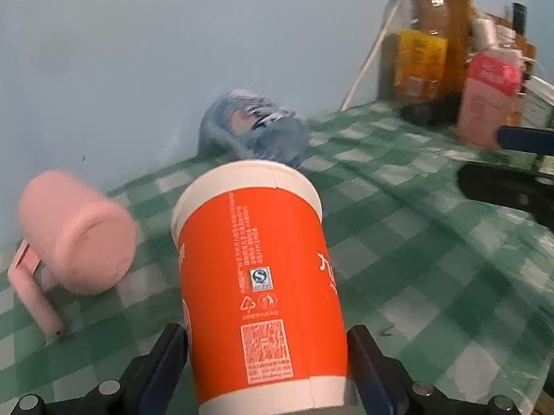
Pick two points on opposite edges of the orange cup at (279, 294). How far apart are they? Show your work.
True size ≈ 6.1 cm
Edge pixels: (183, 310), (336, 286)
Size in pixels = √((336 - 183)² + (310 - 286)²) = 155 px
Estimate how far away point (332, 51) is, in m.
0.355
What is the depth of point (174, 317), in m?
0.186
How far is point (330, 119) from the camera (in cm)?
40.1
